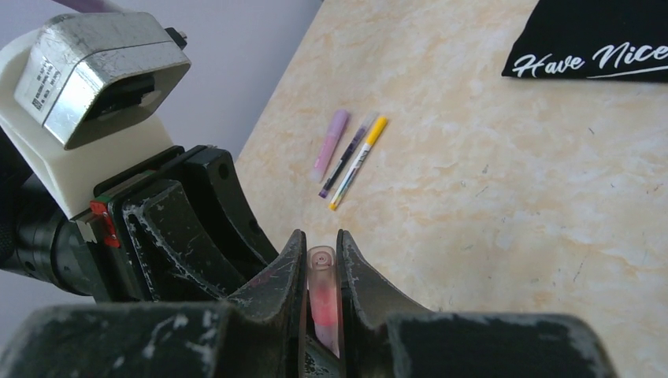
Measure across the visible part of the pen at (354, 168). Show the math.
Real size ≈ 14.1 cm
Edge pixels: (331, 209), (384, 117)
Size in the image = √((384 − 331)² + (209 − 117)²) = 106 px
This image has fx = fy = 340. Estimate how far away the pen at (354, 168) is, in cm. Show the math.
Distance = focal length × real size ÷ size in the image = 340 × 14.1 ÷ 106 = 45.2 cm
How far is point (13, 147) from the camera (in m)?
0.152
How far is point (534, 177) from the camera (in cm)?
30.6
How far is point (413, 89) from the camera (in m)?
0.457
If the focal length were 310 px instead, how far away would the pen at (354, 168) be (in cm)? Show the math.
Distance = focal length × real size ÷ size in the image = 310 × 14.1 ÷ 106 = 41.2 cm
